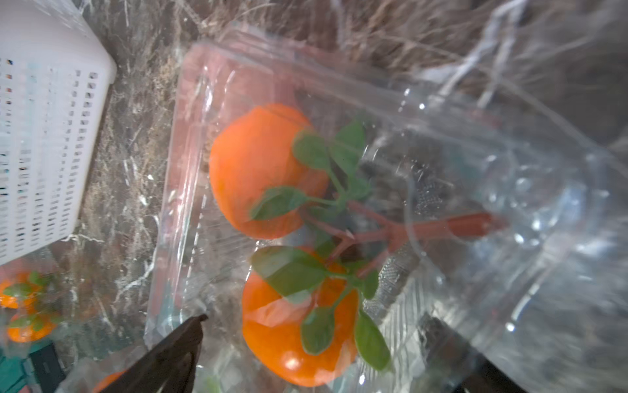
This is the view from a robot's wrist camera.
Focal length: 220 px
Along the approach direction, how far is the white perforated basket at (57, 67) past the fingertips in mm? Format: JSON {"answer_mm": 154}
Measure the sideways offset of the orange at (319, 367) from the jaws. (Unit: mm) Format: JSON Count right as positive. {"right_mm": 3}
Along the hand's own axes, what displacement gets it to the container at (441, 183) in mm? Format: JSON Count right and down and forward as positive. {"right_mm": 67, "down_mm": -45, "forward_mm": 45}
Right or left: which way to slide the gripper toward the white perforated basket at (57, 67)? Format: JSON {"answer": "left"}
